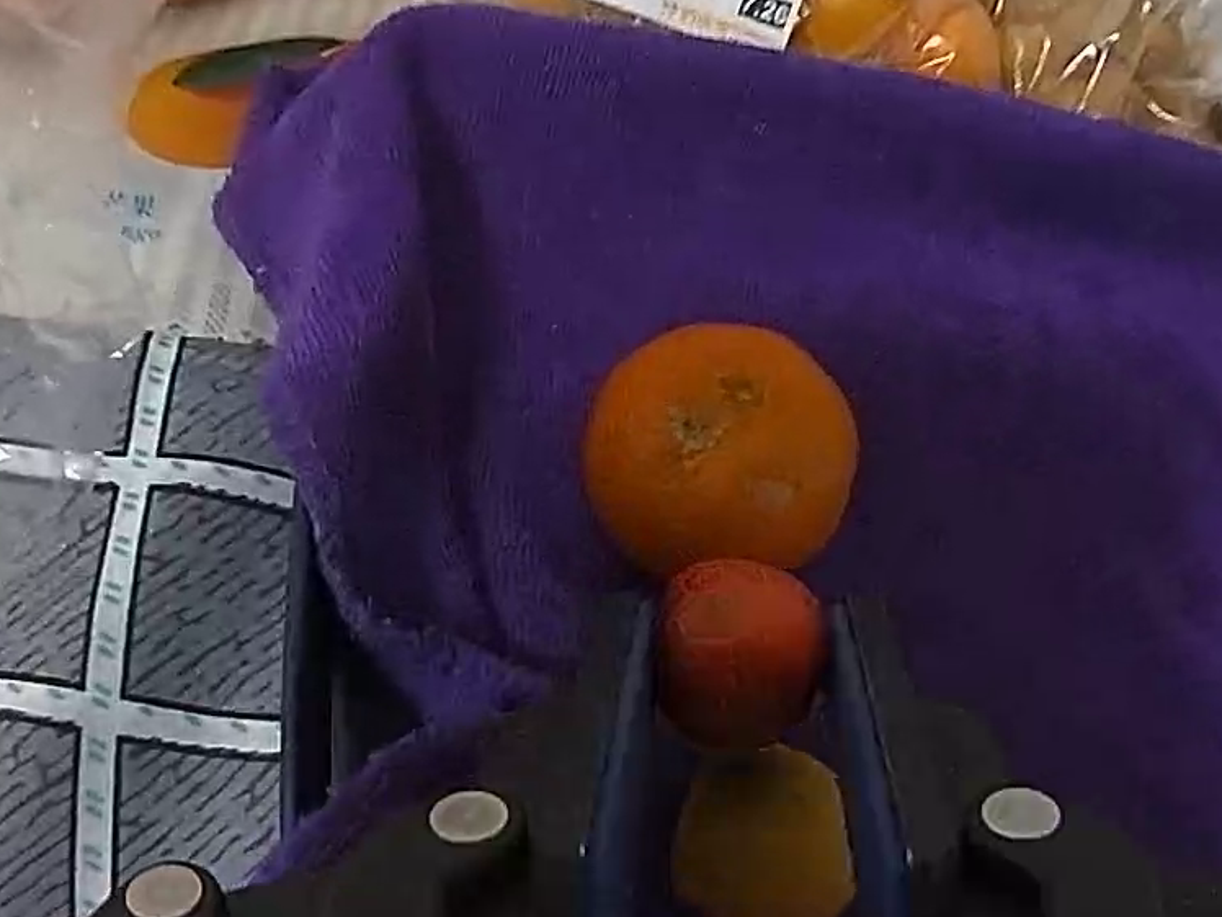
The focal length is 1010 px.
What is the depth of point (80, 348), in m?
0.144
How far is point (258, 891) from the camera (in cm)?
7.0
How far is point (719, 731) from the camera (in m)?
0.114
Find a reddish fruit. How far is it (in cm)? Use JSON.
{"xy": [739, 653], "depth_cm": 11.1}
